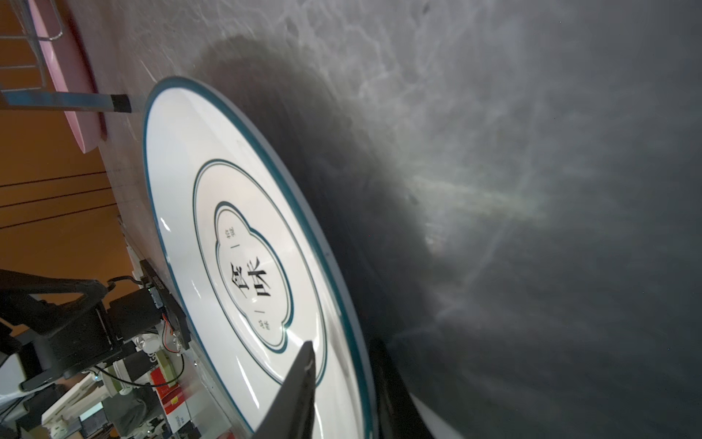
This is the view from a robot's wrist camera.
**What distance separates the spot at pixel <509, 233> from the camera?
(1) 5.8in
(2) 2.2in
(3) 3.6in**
2

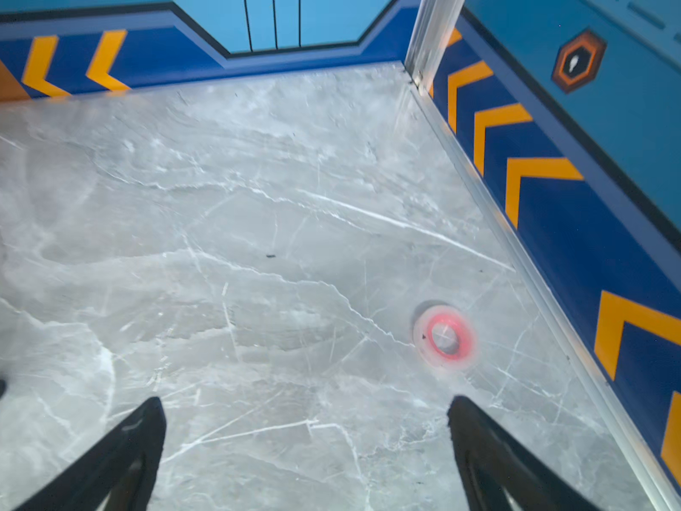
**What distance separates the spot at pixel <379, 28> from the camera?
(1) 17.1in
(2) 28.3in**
1

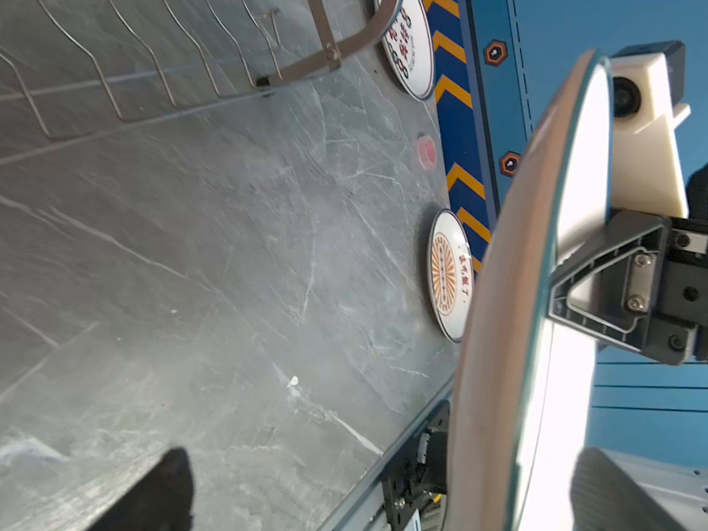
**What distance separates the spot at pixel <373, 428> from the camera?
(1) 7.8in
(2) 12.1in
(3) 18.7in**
3

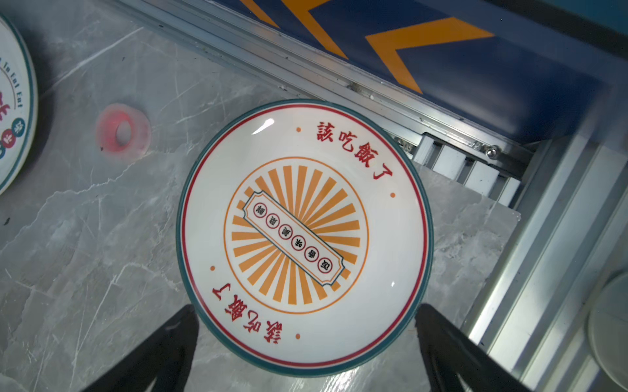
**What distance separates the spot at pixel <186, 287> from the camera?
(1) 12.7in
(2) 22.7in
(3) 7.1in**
3

